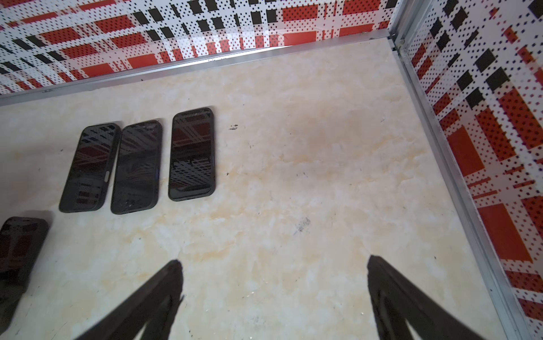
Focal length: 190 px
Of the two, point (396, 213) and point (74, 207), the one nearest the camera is point (396, 213).
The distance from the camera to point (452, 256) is 23.2 cm.
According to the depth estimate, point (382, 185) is 27.0 cm from the camera.
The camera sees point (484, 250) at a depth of 26.7 cm.
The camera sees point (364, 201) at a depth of 26.6 cm.
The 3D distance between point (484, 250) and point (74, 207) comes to 62.3 cm.
